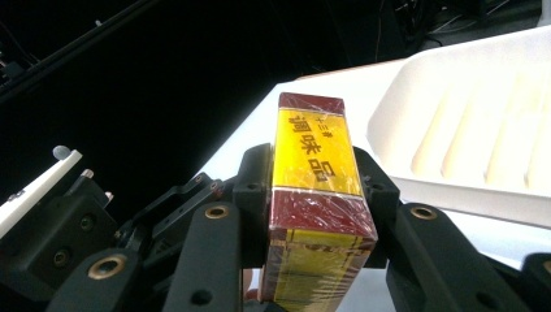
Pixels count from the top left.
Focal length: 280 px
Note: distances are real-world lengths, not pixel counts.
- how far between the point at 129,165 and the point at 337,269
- 1.094m
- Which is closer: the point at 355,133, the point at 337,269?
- the point at 337,269
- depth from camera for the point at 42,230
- 0.122m
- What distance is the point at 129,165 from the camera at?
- 1.021m
